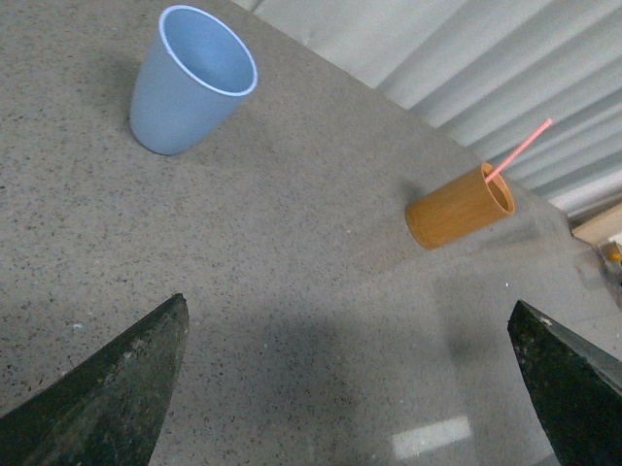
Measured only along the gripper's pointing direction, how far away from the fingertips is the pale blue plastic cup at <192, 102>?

212 mm.

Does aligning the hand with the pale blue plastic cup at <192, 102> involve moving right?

No.

